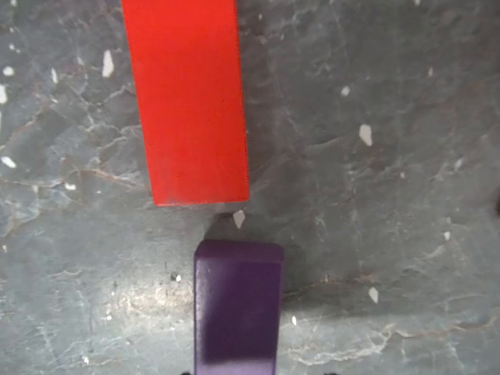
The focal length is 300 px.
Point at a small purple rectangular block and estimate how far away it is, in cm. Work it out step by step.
Pixel: (239, 269)
Edges: (195, 325), (278, 329)
Size in pixels = √((278 - 195)² + (329 - 325)²) = 83 px
Real size ≈ 2.8 cm
Distance from the camera = focal length · real size / size in pixels = 300 · 2.8 / 83 = 10.1 cm
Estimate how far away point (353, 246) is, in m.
0.110
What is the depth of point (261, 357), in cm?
10.3
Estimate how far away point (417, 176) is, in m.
0.103
